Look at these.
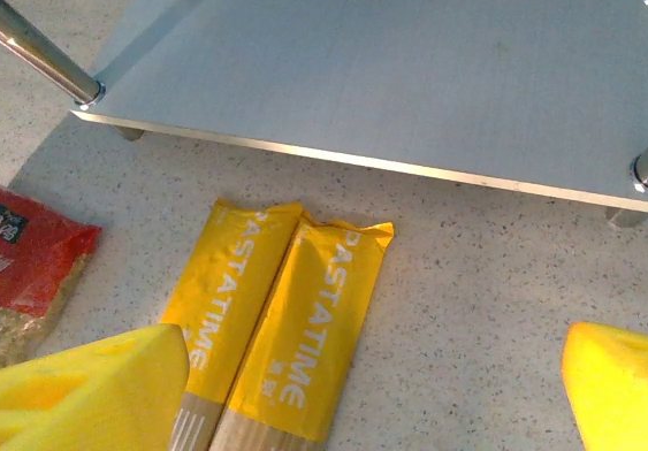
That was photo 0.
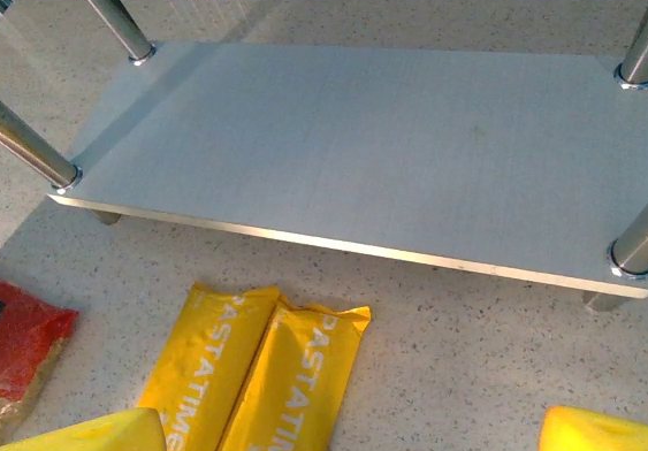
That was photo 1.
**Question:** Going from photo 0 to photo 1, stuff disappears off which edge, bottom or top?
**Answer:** bottom

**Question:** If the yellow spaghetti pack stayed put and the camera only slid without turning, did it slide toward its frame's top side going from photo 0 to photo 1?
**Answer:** yes

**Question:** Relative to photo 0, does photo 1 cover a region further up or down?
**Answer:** up

